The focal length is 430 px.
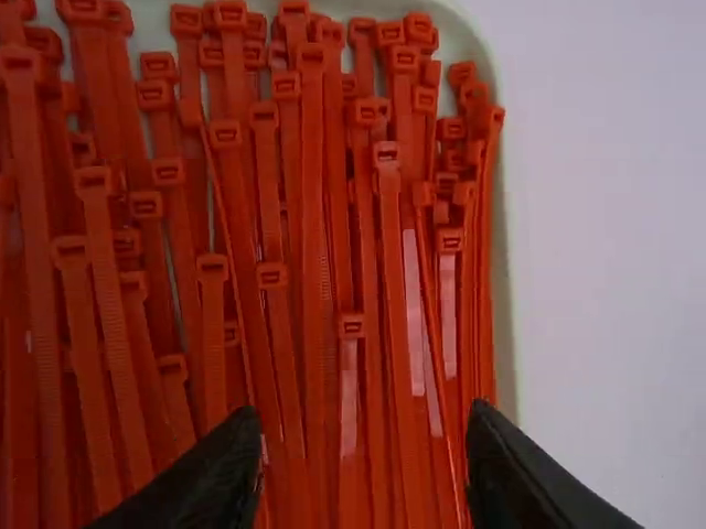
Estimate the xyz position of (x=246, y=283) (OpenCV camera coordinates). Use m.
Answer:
(-0.035, 0.005, 0.131)

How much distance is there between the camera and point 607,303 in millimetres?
192

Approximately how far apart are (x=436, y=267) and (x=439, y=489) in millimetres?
80

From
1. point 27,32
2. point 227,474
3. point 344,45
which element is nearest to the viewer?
point 227,474

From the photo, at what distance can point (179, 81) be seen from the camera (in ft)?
0.418

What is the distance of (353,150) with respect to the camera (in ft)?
0.455

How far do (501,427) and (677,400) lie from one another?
0.185 metres

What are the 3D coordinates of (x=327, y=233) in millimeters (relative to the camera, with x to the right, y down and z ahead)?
(-11, -12, 139)

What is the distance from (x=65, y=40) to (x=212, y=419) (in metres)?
0.115

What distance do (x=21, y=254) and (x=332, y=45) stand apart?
0.106m

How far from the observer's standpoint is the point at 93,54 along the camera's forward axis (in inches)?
4.53

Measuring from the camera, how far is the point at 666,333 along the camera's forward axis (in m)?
0.204

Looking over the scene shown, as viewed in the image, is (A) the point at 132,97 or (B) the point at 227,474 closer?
(B) the point at 227,474

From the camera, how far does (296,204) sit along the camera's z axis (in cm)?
13.3

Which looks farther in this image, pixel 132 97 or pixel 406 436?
pixel 406 436

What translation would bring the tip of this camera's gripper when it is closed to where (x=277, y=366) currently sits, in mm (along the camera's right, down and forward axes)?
(-27, -4, 39)

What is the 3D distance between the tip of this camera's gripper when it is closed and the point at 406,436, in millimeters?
59

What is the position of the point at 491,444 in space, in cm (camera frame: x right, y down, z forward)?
(2.3, 3.1, 7.6)

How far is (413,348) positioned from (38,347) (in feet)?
0.357

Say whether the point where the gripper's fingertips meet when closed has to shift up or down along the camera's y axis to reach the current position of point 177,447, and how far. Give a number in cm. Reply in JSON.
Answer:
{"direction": "down", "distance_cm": 1.8}

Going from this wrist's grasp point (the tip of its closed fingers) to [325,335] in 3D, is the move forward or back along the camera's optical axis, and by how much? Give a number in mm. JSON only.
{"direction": "forward", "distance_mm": 43}

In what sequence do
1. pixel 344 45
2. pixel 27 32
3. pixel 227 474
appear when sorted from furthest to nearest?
pixel 344 45
pixel 27 32
pixel 227 474

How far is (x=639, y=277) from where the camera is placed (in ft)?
0.649

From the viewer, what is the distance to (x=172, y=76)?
125 millimetres

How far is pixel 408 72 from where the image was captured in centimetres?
14.2

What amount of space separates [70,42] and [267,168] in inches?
2.45

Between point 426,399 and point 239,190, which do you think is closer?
point 239,190
